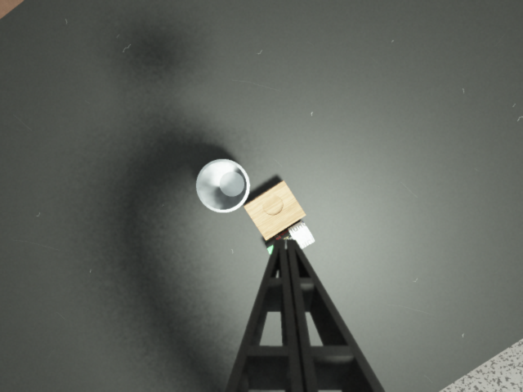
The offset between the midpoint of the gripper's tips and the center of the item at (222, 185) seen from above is 6cm.
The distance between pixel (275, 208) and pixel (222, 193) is 8cm.
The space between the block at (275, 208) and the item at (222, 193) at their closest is 1cm.
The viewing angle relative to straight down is 4 degrees.
